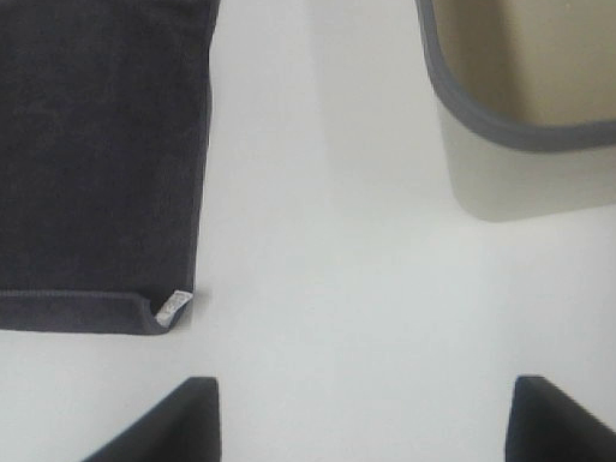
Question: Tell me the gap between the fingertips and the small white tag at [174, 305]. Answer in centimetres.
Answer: 34.5 cm

